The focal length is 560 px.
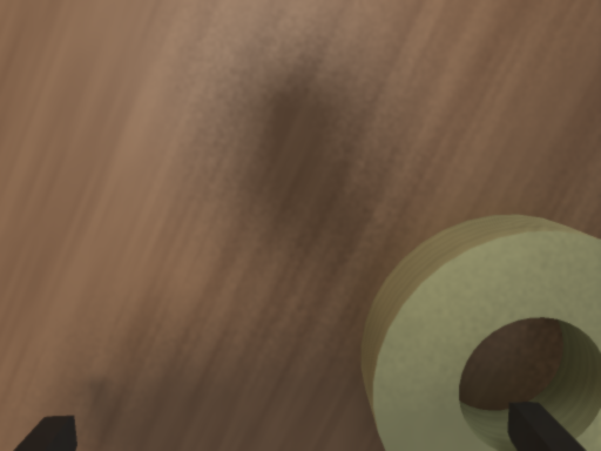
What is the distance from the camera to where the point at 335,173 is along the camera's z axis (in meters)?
0.128

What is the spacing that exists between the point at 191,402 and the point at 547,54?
0.116 meters

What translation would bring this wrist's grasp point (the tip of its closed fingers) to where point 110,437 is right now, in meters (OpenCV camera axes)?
(-0.046, 0.011, 0.022)

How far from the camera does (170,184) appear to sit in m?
0.127

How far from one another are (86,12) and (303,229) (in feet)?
0.219

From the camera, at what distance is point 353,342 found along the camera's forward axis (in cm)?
13.6

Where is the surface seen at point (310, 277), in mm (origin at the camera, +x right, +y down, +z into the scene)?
(2, 12, 133)

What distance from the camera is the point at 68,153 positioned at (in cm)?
12.5

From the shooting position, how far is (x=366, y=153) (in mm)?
127

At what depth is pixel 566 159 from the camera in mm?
129

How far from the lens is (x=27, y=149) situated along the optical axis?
125 millimetres

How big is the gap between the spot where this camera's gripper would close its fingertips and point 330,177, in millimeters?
54

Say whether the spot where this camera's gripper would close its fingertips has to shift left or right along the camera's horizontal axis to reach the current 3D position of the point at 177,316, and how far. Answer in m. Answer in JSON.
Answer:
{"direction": "left", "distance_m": 0.028}

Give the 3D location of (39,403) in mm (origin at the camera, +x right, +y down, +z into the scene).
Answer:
(-64, 44, 137)

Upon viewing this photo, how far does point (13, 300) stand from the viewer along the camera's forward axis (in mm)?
131

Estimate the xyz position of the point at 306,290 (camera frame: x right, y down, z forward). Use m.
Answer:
(0.002, 0.016, 0.133)

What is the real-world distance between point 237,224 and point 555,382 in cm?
8.7

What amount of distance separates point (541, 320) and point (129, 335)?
0.329 ft

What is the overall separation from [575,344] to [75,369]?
0.392ft

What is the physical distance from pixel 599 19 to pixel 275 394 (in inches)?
4.49

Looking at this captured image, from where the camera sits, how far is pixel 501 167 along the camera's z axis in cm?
12.9
